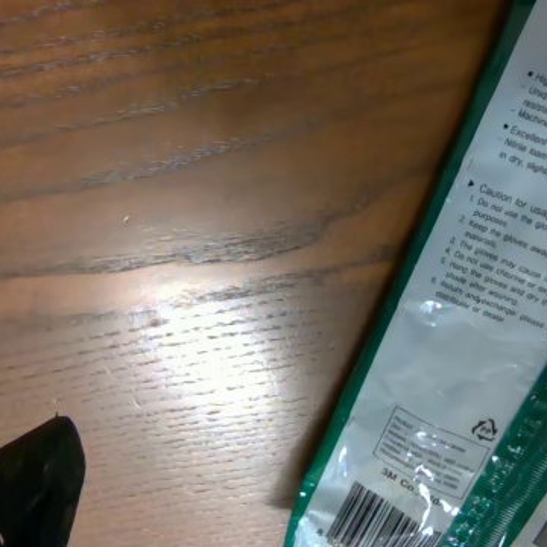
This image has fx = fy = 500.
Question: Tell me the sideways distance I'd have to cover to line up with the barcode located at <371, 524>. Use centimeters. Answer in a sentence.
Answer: Measured sideways from the fingers, the position of the barcode located at <371, 524> is 2.0 centimeters to the right.

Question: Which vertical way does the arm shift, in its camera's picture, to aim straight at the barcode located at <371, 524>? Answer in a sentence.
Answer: Going by the hand-eye camera, the hand must shift toward the barcode located at <371, 524> down.

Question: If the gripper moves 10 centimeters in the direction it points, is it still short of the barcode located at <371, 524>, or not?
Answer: No

